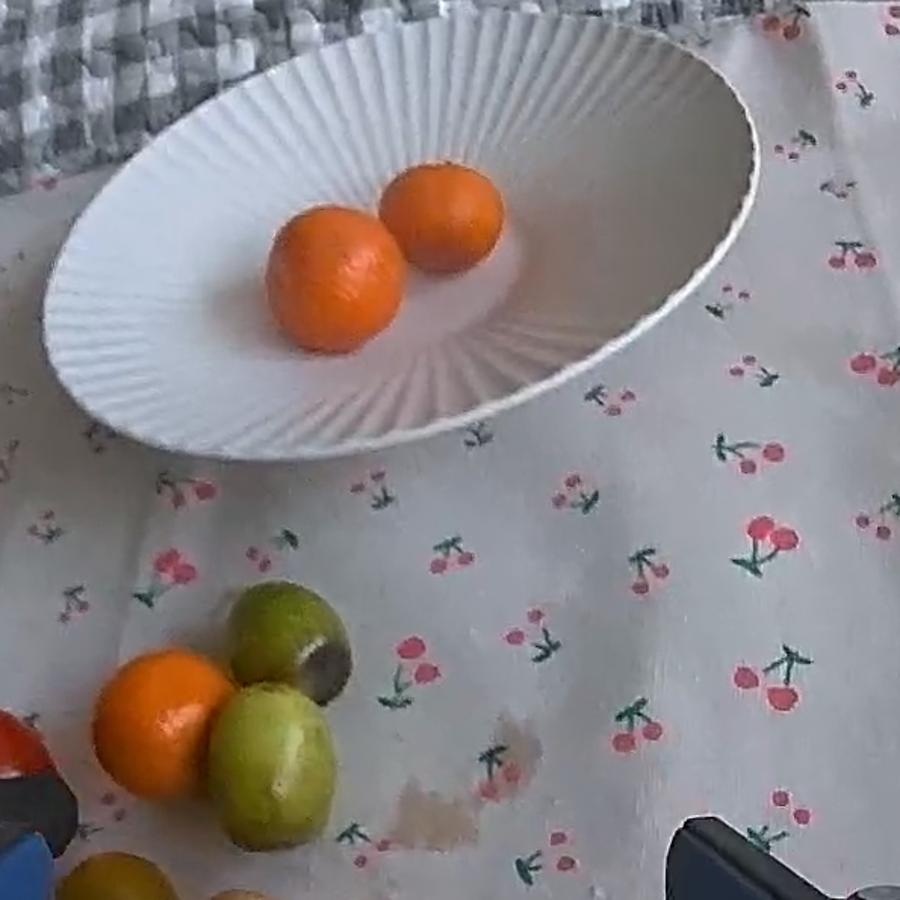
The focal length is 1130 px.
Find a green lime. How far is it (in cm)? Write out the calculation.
Location: (288, 637)
Opposite edges: (229, 624), (351, 654)
Size in the image = √((351 - 229)² + (654 - 624)²) = 126 px
Physical size ≈ 2.8 cm
Depth = focal length · physical size / size in the image = 1130 · 2.8 / 126 = 25.1 cm
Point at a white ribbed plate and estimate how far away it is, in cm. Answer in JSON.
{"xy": [616, 145], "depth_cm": 31.9}
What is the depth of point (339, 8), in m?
0.406
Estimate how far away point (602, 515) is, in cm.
26.6
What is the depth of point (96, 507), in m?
0.319
